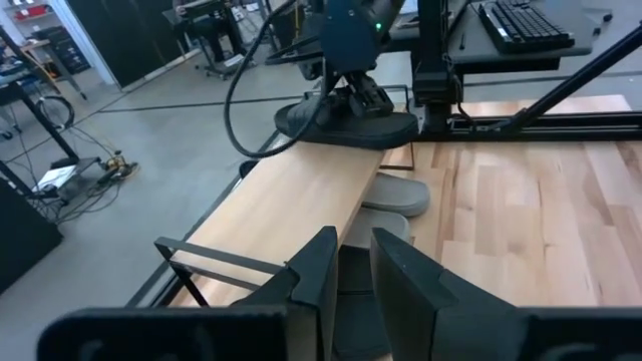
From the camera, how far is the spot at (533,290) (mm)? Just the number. 413
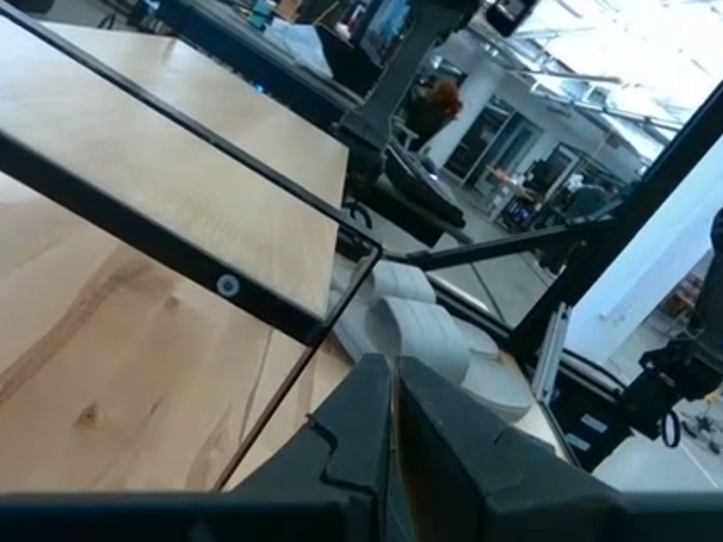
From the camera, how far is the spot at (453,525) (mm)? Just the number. 68
